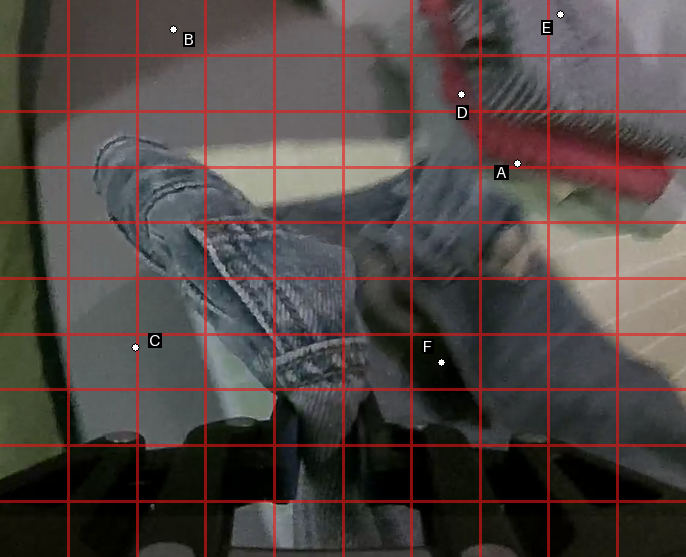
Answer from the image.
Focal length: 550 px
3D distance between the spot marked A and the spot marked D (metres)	0.074
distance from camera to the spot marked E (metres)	0.429
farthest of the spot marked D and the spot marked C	spot marked D
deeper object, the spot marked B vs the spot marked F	spot marked B
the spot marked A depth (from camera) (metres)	0.433
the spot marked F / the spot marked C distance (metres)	0.178
